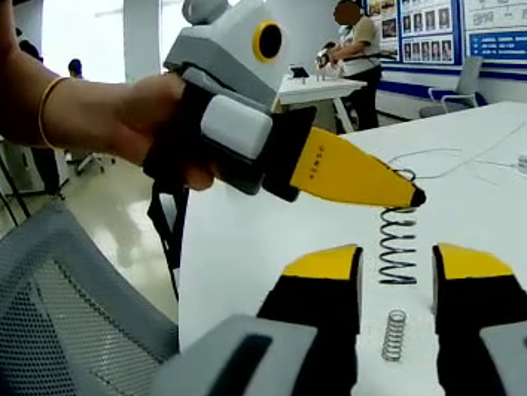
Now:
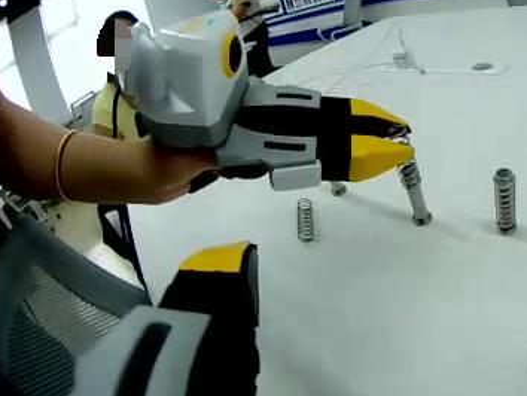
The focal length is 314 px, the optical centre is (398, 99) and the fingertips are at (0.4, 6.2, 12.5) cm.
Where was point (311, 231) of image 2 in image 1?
[398, 349]
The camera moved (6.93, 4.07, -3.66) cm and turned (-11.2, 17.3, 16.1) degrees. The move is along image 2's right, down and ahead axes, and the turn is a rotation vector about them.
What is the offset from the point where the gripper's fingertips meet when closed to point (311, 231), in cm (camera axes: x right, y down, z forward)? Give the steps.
In image 1: (398, 349)
Lens distortion: too large to triangulate
Estimated depth ≈ 26.8 cm
Right of the camera ≈ -8.2 cm
Down from the camera ≈ 12.4 cm
From the fingertips = (right, down, depth) − fingertips = (-8.2, 12.4, 26.8) − (0.4, 6.2, 12.5) = (-8.6, 6.2, 14.3) cm
If I closed now, would that point be between the fingertips? no
